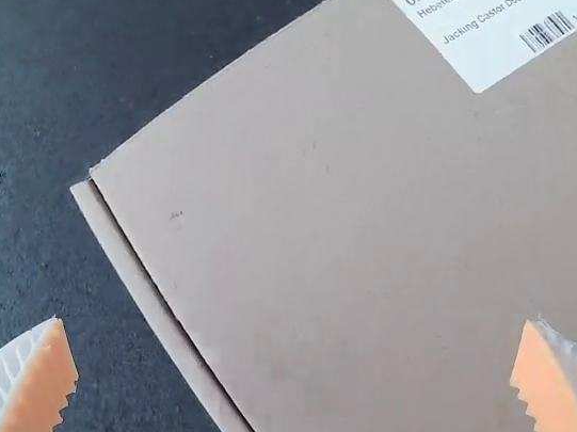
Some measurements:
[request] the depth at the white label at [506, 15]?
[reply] 14.1cm.
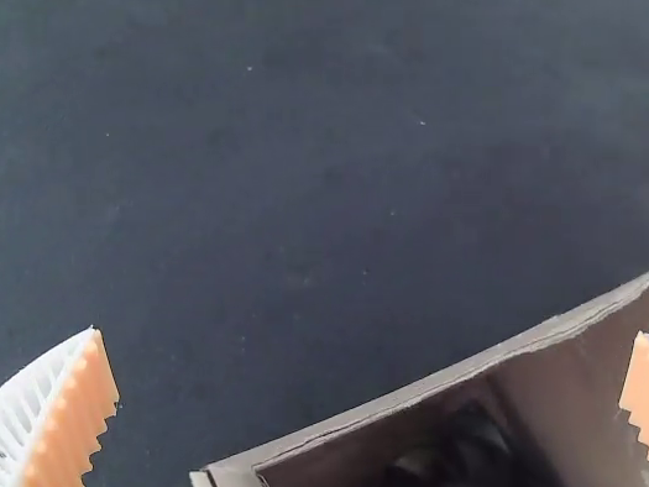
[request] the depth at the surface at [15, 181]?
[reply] 37.3cm.
